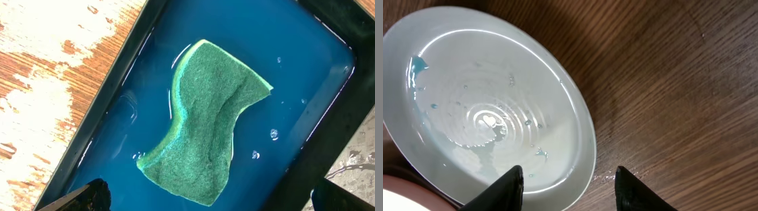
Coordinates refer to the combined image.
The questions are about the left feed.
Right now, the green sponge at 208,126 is 0.073 m from the gripper tips.
